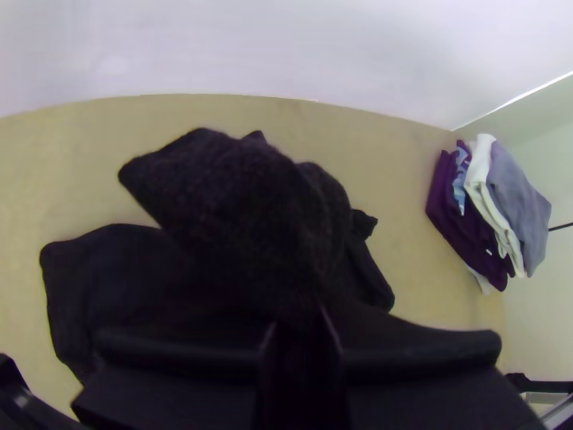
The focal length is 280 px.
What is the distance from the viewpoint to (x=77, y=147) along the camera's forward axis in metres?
0.232

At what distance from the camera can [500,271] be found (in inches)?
18.59

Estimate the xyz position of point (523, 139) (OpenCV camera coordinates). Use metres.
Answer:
(1.505, -0.496, 1.218)

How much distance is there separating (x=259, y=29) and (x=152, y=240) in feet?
1.155

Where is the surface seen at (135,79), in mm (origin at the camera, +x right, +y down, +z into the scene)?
(-266, -237, 385)

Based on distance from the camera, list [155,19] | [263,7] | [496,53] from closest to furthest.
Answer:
[155,19], [263,7], [496,53]

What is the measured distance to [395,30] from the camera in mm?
399

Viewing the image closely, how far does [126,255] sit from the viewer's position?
0.736ft

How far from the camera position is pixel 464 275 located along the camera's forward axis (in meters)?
0.503

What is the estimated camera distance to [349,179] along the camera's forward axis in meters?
0.399

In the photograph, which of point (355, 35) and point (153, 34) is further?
point (355, 35)

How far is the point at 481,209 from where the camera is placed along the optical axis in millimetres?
421

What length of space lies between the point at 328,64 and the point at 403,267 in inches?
15.99

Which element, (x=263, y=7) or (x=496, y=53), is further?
(x=496, y=53)

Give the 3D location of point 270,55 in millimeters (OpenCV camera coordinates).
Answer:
(-32, -284, 429)

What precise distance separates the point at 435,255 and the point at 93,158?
0.557 m

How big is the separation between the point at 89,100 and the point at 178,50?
180mm

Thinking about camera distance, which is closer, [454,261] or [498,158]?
[498,158]

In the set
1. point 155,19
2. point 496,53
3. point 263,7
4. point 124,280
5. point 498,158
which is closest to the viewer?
point 124,280

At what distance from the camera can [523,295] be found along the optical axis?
0.728 metres

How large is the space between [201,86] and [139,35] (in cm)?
17.5

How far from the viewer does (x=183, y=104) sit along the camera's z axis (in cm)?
30.3

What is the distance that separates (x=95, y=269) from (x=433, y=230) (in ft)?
1.749
